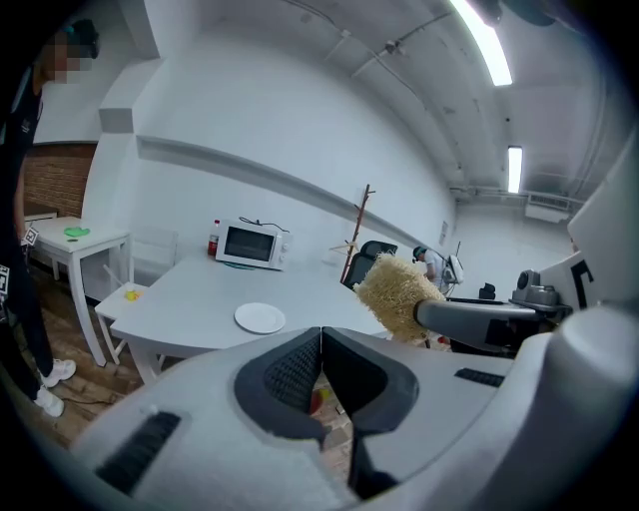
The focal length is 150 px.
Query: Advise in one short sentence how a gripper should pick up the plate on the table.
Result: Grip it gently by the rim and keep it level while lifting.
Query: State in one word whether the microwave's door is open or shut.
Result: Shut
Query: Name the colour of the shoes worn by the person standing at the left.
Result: White
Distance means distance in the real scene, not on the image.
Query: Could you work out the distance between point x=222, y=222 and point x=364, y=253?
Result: Approx. 112 centimeters.
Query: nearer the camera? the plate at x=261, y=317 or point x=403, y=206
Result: The plate at x=261, y=317.
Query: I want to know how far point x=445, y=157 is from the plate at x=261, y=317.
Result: Approx. 355 centimeters.
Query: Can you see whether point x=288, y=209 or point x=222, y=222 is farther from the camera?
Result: Point x=288, y=209.
